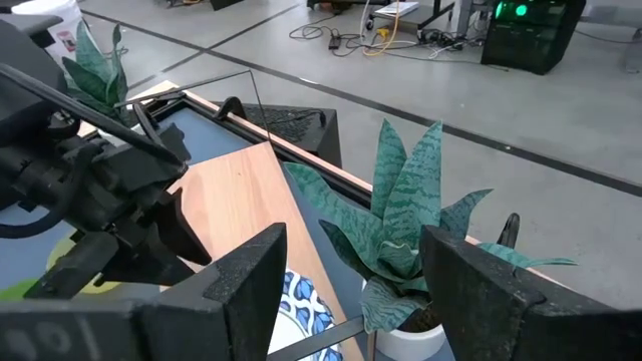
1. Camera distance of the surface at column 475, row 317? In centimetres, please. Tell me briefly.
7.3 cm, roughly.
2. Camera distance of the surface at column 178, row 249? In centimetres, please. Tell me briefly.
32.9 cm, roughly.
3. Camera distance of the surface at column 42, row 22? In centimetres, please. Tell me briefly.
109.2 cm, roughly.
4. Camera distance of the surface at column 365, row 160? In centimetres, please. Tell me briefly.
186.9 cm, roughly.
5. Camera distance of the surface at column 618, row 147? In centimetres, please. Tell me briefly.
168.3 cm, roughly.
